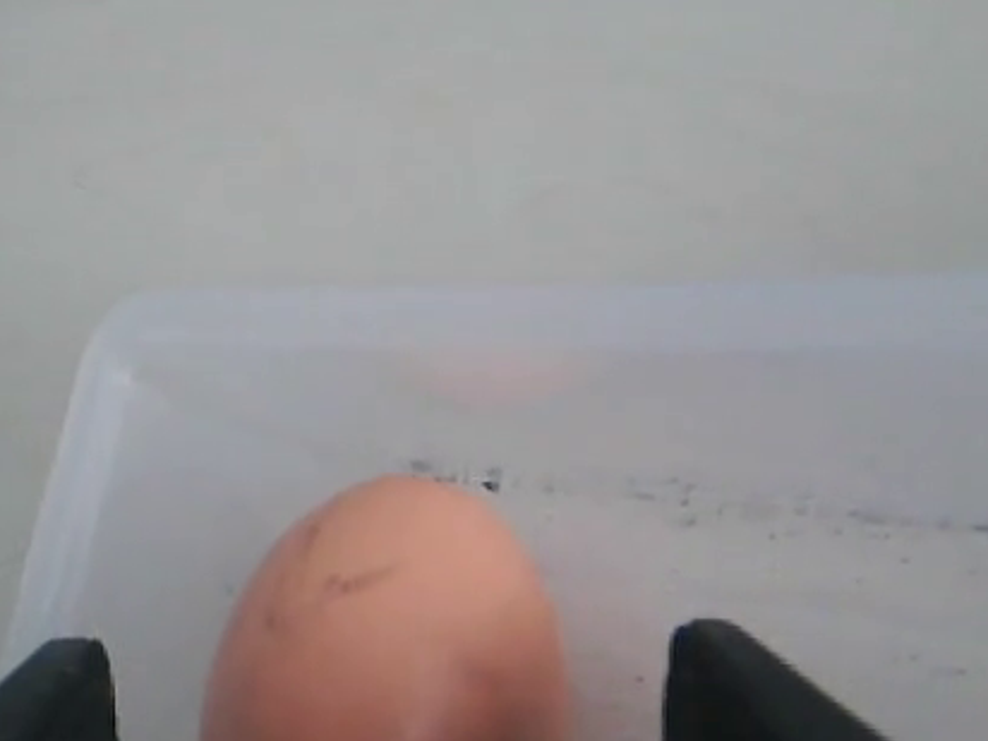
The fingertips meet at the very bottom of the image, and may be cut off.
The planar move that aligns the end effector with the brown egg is 0.1 centimeters to the left and 0.2 centimeters down.
